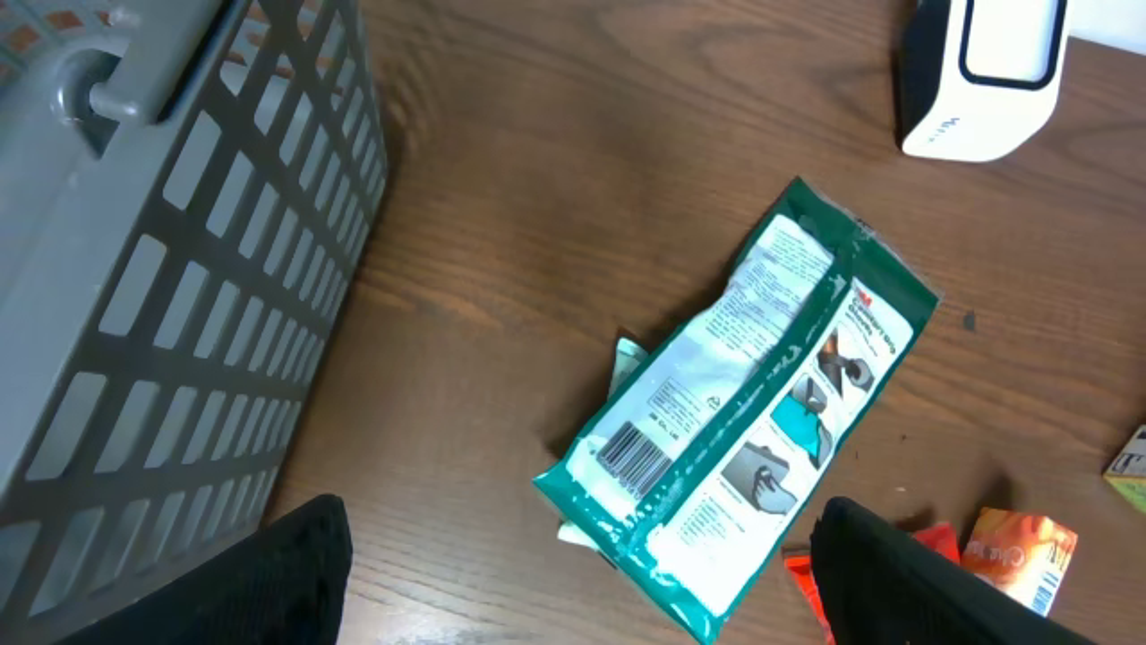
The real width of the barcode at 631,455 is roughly 1.4 in.
